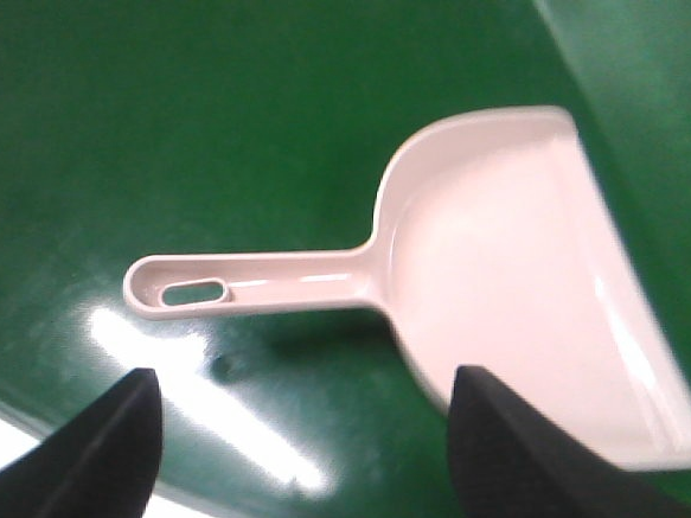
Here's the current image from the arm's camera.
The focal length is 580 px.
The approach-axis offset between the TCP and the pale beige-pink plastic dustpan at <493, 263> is 241 millimeters.
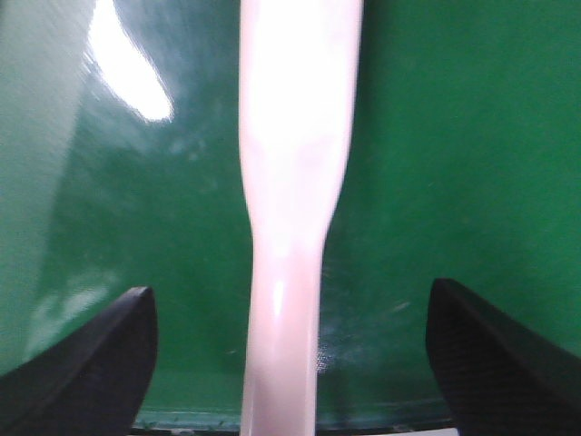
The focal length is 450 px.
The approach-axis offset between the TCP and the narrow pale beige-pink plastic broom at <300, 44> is 56 millimeters.
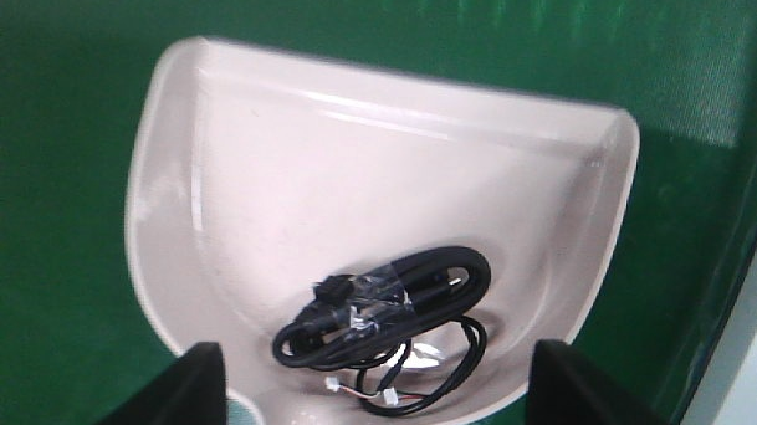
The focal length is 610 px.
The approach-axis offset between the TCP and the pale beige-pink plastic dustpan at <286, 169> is 221 millimeters.
